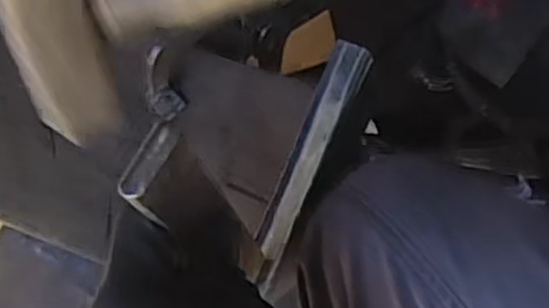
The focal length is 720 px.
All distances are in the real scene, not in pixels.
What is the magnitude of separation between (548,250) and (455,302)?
56 millimetres

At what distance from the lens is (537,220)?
383 mm

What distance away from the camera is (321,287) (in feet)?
1.366

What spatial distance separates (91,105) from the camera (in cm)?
22.2

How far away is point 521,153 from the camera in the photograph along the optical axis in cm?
75.2

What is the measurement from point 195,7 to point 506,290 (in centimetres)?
22.6

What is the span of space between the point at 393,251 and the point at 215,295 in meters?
0.118

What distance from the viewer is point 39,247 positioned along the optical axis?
20.26 inches

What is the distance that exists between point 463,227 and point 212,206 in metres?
0.131

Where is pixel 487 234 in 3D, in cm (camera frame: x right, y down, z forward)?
(11.2, 4.3, 36.9)

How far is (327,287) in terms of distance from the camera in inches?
16.28

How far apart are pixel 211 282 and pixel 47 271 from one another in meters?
0.230

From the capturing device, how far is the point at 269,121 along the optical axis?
1.566 ft

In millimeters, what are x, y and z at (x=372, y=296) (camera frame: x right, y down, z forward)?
(55, 79, 394)

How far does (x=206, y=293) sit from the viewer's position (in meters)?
0.307

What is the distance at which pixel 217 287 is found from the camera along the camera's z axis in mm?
315

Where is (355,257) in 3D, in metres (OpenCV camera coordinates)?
(0.046, 0.059, 0.402)
